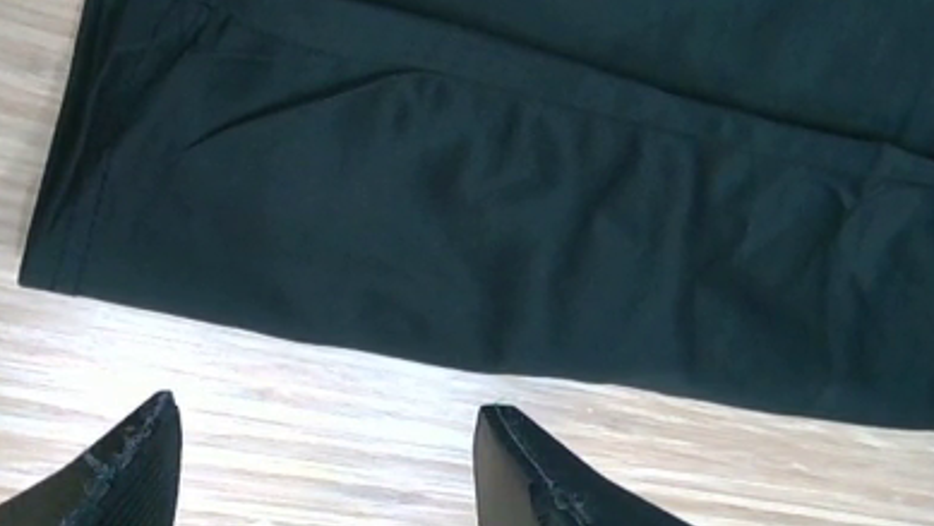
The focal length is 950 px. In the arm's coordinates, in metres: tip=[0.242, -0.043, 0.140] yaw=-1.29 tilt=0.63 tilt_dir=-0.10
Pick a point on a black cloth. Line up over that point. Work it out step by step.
Black cloth: pixel (666, 51)
Going straight down, the gripper lands at: (218, 232)
Offset right in the image ≈ 0.139 m
Offset up in the image ≈ 0.049 m
Image right, in the arm's axes = (cos(yaw), sin(yaw)) = (cos(-1.29), sin(-1.29)) = (0.277, -0.961)
Image up, in the arm's axes = (-sin(yaw), cos(yaw)) = (0.961, 0.277)
Move = offset right * image right + offset up * image up = 0.139 * (0.277, -0.961) + 0.049 * (0.961, 0.277) = (0.086, -0.120) m
Goal = tip + move = (0.242, -0.043) + (0.086, -0.120) = (0.328, -0.163) m
Length of the move = sqrt(0.086^2 + (-0.120)^2) = 0.148 m
Lined up before the move (within 0.02 m)? 0.148 >= 0.02, so no
